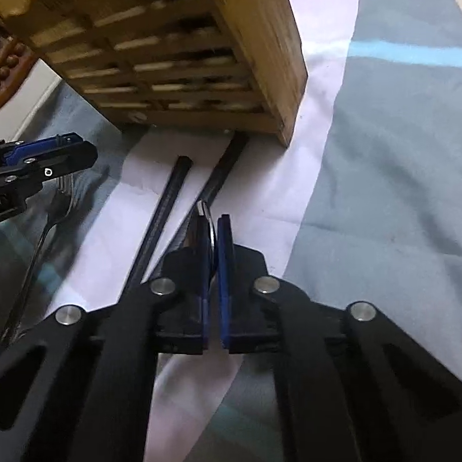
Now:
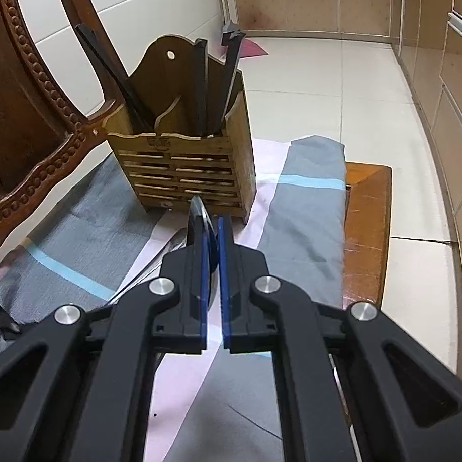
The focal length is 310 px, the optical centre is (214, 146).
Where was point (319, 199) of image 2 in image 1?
[440, 90]
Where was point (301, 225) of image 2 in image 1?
[408, 153]
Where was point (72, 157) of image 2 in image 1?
[14, 70]
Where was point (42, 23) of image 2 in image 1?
out of view
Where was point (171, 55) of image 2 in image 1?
out of view
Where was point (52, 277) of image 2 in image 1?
[5, 251]
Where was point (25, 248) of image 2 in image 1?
out of view
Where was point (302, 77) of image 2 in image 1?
out of view
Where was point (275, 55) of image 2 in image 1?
out of view
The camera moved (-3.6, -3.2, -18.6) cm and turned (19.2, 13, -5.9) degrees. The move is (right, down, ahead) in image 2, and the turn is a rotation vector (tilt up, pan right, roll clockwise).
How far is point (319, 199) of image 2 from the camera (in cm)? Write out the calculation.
In image 1: (440, 90)
Lens distortion: too large to triangulate
Depth by eye ~ 33.3 cm
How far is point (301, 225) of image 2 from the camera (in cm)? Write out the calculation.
In image 1: (408, 153)
Lens distortion: too large to triangulate
Depth by eye ~ 31.3 cm
